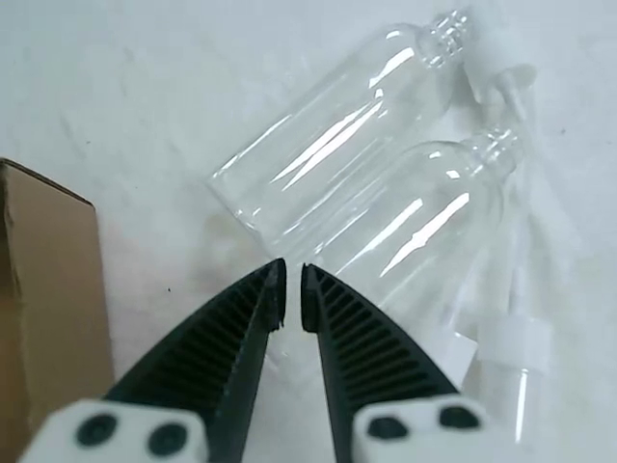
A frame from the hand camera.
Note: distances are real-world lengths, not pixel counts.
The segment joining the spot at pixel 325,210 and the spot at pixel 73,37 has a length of 15.3 centimetres.
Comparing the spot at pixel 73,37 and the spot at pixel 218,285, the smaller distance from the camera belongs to the spot at pixel 218,285.
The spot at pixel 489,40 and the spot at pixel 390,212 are 8.6 centimetres apart.
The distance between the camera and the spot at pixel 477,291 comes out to 16.7 centimetres.
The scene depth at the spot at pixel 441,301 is 16.8 centimetres.
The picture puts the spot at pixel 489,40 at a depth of 18.5 centimetres.
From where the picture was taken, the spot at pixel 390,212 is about 17.5 centimetres away.
